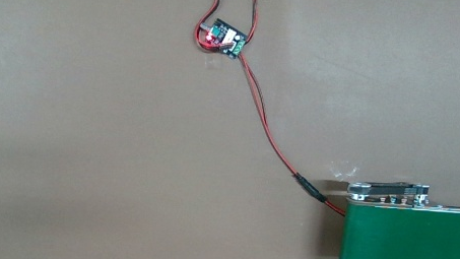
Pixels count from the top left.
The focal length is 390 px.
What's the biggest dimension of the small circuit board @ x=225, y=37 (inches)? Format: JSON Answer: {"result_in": 2.0}
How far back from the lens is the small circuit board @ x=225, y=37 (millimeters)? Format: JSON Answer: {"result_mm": 532}
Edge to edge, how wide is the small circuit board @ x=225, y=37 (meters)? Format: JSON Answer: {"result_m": 0.032}
